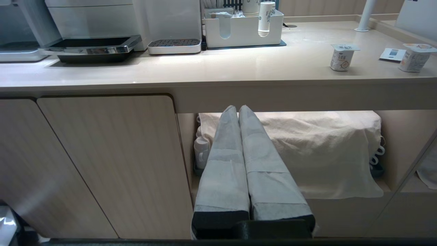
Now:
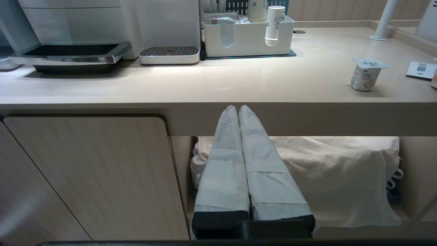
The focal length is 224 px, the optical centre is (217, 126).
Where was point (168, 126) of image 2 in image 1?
[175, 104]
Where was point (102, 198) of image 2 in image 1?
[117, 173]
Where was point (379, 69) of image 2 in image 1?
[352, 51]
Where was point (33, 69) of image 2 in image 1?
[57, 59]
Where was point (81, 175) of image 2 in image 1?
[99, 151]
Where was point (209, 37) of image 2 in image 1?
[209, 30]
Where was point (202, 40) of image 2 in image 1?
[203, 34]
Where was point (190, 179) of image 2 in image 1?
[194, 159]
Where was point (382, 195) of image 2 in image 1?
[366, 170]
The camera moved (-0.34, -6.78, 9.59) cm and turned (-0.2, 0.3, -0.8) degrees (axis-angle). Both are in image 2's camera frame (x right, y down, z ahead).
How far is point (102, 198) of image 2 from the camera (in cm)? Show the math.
In image 1: (117, 173)
Lens distortion: small
With the camera's turn undone = (117, 173) rotated by (0.2, -0.3, 0.8) degrees = (115, 171)
Disparity in y = 171 − 198 = -27 px
Pixels from centre = 171 − 126 = 45 px
Depth = (focal length × move down − pixels from centre × move ahead) ÷ disparity = (224 × (-6.78) − 45 × 9.59) ÷ (-27) = (-1518.72 − 431.55) ÷ (-27) = -1950.27 ÷ (-27) = 72.2 cm
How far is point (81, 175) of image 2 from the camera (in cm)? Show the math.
In image 1: (99, 151)
Lens distortion: small
With the camera's turn undone = (99, 151) rotated by (0.2, -0.3, 0.8) degrees = (97, 149)
Disparity in y = 149 − 175 = -26 px
Pixels from centre = 149 − 126 = 23 px
Depth = (focal length × move down − pixels from centre × move ahead) ÷ disparity = (224 × (-6.78) − 23 × 9.59) ÷ (-26) = (-1518.72 − 220.57) ÷ (-26) = -1739.29 ÷ (-26) = 66.9 cm
